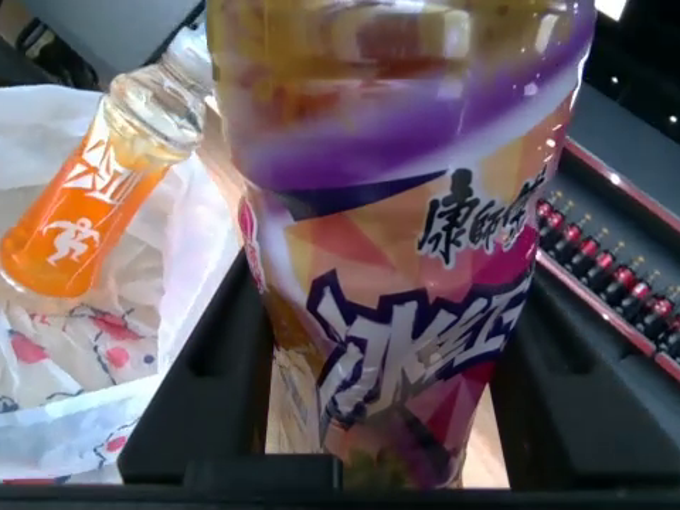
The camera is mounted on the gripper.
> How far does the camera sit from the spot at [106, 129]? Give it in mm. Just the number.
285
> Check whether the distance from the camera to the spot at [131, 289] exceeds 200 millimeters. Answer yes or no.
Yes.
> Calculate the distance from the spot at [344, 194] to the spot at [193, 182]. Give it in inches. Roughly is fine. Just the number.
13
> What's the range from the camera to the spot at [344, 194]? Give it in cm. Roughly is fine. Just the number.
6
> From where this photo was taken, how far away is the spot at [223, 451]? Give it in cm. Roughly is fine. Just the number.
6
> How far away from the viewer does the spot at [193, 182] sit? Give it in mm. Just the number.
366
